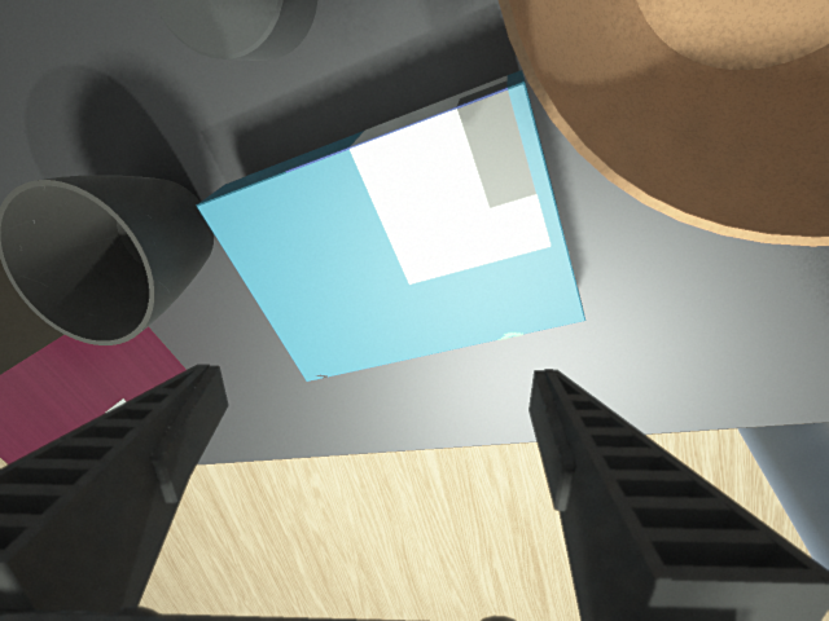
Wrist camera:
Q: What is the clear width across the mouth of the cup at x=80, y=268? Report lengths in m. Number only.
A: 0.060
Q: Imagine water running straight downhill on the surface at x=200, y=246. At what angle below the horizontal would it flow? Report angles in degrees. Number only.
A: 77
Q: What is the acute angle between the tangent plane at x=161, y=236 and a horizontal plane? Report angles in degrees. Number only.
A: 83
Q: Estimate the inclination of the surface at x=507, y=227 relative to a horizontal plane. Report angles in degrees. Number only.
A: 9
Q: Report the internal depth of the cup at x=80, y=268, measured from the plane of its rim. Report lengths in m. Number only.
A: 0.048
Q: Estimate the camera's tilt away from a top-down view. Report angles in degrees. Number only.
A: 28
